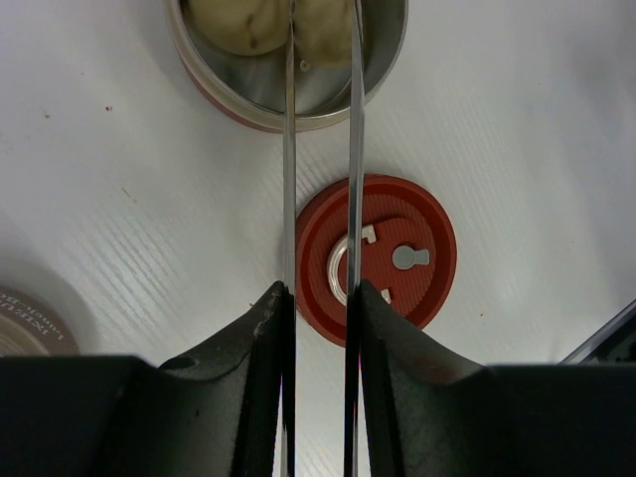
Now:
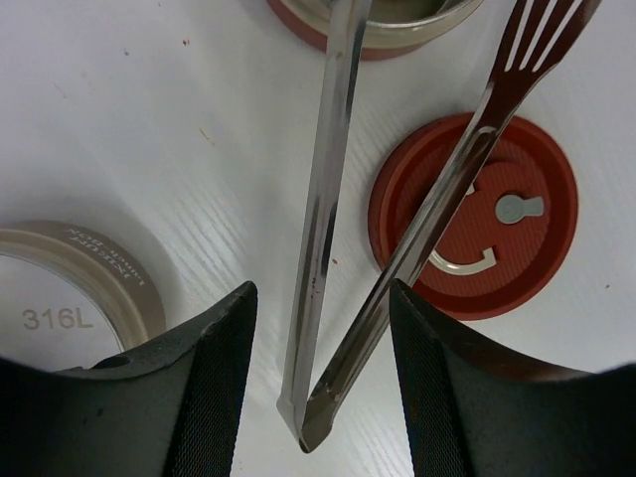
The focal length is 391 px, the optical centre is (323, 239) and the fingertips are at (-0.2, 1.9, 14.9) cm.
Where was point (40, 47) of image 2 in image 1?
out of view
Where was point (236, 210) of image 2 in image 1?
[157, 261]
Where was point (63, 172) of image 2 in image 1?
out of view
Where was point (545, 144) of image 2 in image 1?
[430, 203]
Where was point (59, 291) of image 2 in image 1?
out of view
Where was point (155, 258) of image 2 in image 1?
[74, 310]
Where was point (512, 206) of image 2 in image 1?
[405, 255]
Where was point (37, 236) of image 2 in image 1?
out of view
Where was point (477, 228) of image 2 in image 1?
[377, 271]
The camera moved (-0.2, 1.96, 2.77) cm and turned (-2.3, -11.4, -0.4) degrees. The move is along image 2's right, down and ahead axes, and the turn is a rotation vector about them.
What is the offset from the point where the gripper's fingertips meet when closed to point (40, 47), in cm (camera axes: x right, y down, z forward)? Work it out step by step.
Match in image 1: out of view, so can't triangulate
Depth ≈ 19.2 cm
Right of the camera ≈ -14.1 cm
Down from the camera ≈ -9.6 cm
From the fingertips = (right, down, depth) - fingertips = (-14.1, -9.6, 19.2) - (-0.2, 1.9, 14.9) = (-13.9, -11.5, 4.3) cm
Would closing now pinch that exact spot? no
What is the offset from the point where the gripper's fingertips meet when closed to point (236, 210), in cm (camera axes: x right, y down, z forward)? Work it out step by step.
Match in image 1: (157, 261)
Lens distortion: small
Without the rotation = (157, 261) rotated by (2.3, 11.4, 0.4) degrees = (243, 244)
Shift in y = 244 - 210 = 34 px
Pixels from centre = 244 - 239 = 5 px
Depth = (focal length · move down - pixels from centre · move ahead) / shift = (391 · 1.96 - 5 · 2.77) / 34 = (766.36 - 13.85) / 34 = 752.51 / 34 = 22.1 cm
Right of the camera = (x - centre x) · depth / focal length = (236 - 323) · 22.1 / 391 = -4.9 cm
Down from the camera = (y - centre y) · depth / focal length = (210 - 239) · 22.1 / 391 = -1.6 cm
From the fingertips = (right, down, depth) - fingertips = (-4.9, -1.6, 22.1) - (-0.2, 1.9, 14.9) = (-4.7, -3.5, 7.2) cm
Would closing now pinch that exact spot? no
